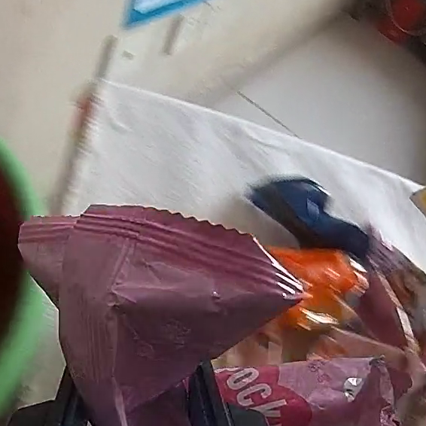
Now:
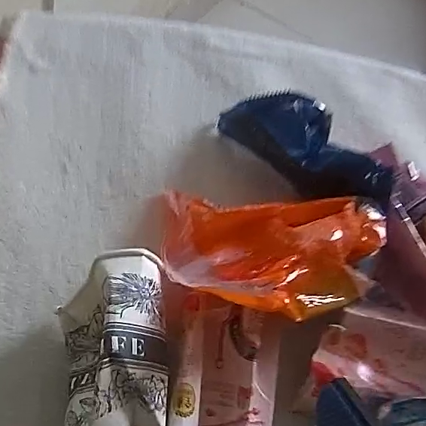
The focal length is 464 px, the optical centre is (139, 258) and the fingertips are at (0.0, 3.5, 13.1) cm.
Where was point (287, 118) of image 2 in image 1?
[299, 196]
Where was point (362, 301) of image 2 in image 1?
[346, 326]
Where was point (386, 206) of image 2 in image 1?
[364, 262]
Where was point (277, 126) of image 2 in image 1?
[291, 200]
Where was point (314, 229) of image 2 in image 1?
[315, 268]
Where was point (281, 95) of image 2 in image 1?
[297, 180]
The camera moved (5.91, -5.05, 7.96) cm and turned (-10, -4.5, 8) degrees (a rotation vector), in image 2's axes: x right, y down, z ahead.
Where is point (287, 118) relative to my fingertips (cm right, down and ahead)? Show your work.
Match in image 1: (299, 196)
Lens distortion: noticeable, but triangulation still works here
Without the rotation = (299, 196) rotated by (10, 4.5, -8) degrees = (332, 81)
Parallax in x = 332 - 287 = 45 px
Pixels from centre = 332 - 139 = 193 px
Depth = (focal length * move right - pixels from centre * move ahead) / parallax = (464 * 5.91 - 193 * 7.96) / 45 = (2742.24 - 1536.28) / 45 = 1205.96 / 45 = 26.8 cm
Right of the camera ~ 9.2 cm
Down from the camera ~ -8.6 cm
Offset = (right, down, depth) - fingertips = (9.2, -8.6, 26.8) - (0.0, 3.5, 13.1) = (9.2, -12.1, 13.7) cm
Between the fingers? no
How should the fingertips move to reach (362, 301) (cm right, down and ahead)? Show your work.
Match in image 1: (346, 326)
Lens distortion: noticeable, but triangulation still works here
Without the rotation = (346, 326) rotated by (10, 4.5, -8) degrees = (392, 213)
Parallax in y = 213 - 301 = -88 px
Pixels from centre = 213 - 258 = -45 px
Depth = (focal length * move down - pixels from centre * move ahead) / parallax = (464 * (-5.05) - (-45) * 7.96) / (-88) = (-2343.2 - (-358.2)) / (-88) = -1985 / (-88) = 22.6 cm
Right of the camera ~ 11.9 cm
Down from the camera ~ 2.3 cm
Offset = (right, down, depth) - fingertips = (11.9, 2.3, 22.6) - (0.0, 3.5, 13.1) = (11.9, -1.2, 9.5) cm
Between the fingers? no
